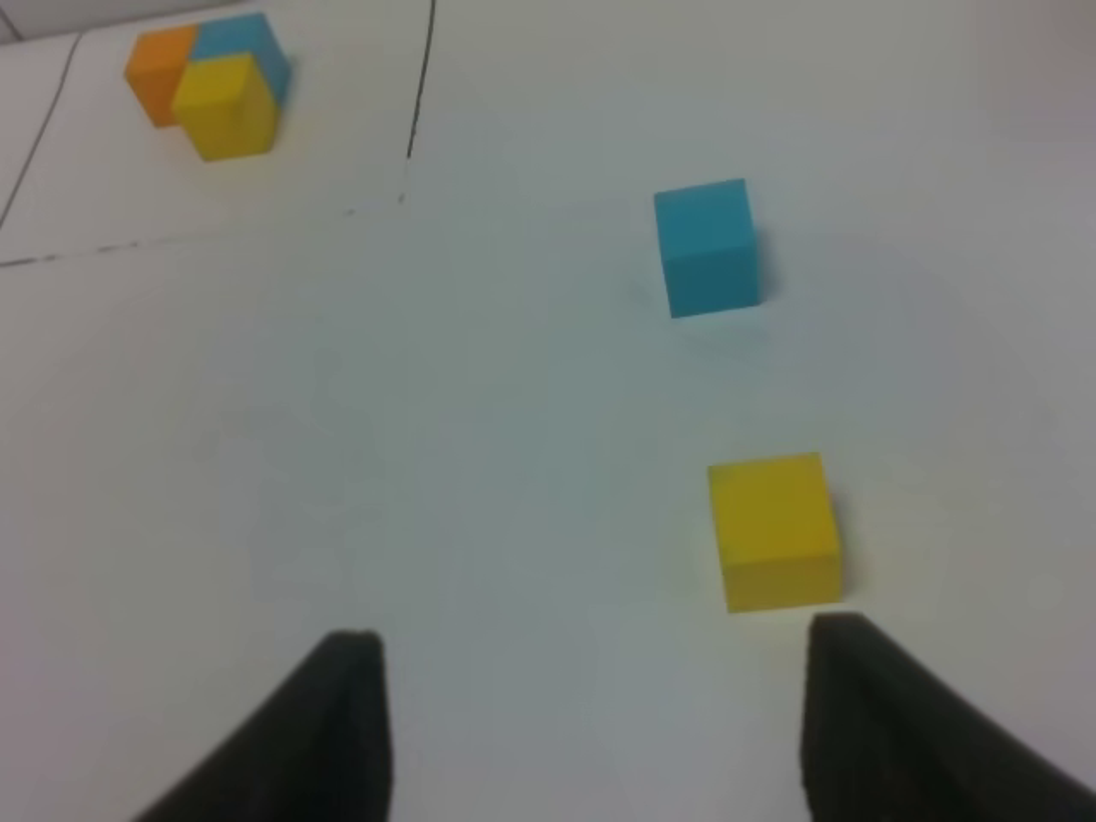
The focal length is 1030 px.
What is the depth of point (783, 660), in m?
0.36
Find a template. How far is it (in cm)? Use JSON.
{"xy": [213, 84], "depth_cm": 55.4}
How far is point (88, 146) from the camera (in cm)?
62.9
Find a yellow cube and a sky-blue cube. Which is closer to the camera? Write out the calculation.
Yellow cube: pixel (774, 531), depth: about 35.5 cm
Sky-blue cube: pixel (706, 247), depth: about 43.1 cm
Compare the depths: 35.5 < 43.1
Closer: yellow cube
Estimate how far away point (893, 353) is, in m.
0.42
